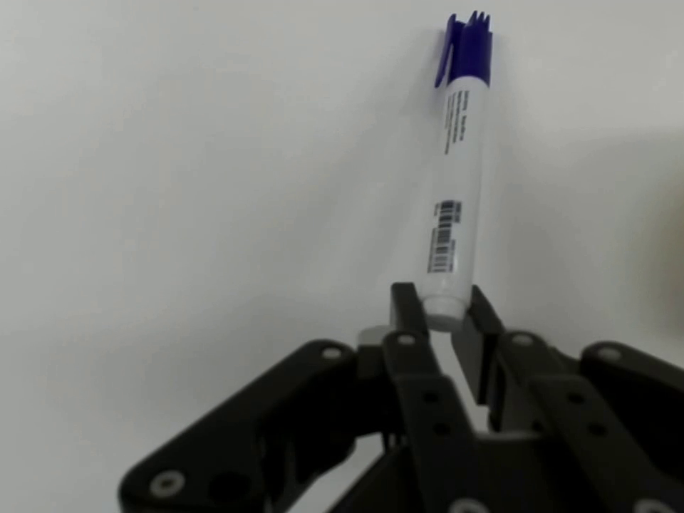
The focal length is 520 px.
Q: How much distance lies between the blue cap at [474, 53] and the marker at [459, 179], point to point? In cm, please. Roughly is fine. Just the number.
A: 5
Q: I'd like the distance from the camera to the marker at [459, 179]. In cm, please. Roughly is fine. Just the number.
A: 17
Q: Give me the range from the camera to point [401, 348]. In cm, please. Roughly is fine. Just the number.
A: 13
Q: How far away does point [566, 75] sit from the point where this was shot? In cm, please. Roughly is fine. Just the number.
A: 22
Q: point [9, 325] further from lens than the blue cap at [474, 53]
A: yes
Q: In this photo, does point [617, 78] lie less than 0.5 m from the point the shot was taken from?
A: yes
